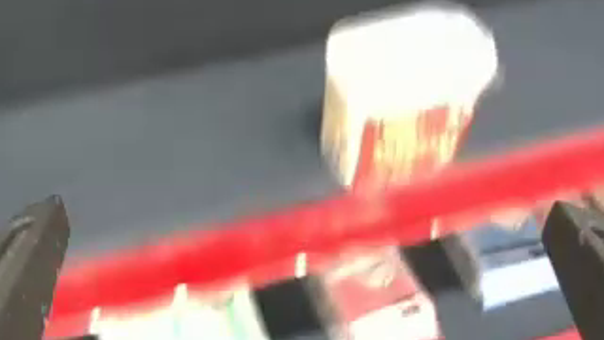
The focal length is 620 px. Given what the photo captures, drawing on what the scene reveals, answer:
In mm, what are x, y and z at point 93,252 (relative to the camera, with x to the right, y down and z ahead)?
(-120, 47, 343)

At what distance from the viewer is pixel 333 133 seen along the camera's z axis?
1.248 ft

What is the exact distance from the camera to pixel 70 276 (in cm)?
33.6

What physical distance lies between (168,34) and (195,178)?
0.152 metres

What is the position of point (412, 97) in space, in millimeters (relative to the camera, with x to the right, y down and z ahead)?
(59, -38, 343)

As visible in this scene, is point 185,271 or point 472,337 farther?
point 472,337

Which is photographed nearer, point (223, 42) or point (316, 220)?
point (316, 220)

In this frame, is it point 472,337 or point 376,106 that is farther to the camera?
point 472,337

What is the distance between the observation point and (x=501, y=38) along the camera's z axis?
0.482 meters

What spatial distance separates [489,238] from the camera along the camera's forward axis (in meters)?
0.810

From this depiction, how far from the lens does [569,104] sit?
1.425 ft

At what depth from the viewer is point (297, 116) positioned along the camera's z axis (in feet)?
1.407

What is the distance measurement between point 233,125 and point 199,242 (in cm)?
9.6

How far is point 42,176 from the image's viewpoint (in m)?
0.379

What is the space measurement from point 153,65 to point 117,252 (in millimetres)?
169

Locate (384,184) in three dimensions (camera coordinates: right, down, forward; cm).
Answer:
(5.0, 1.0, 38.6)

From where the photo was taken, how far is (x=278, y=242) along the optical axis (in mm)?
375

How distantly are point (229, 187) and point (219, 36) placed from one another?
15.4 centimetres

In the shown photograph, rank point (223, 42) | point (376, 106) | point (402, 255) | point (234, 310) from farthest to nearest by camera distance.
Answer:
point (402, 255) → point (234, 310) → point (223, 42) → point (376, 106)

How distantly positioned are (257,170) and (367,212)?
7.4 cm

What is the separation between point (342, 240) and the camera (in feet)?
1.286

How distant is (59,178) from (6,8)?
20.0cm

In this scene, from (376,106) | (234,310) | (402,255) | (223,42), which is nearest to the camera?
(376,106)
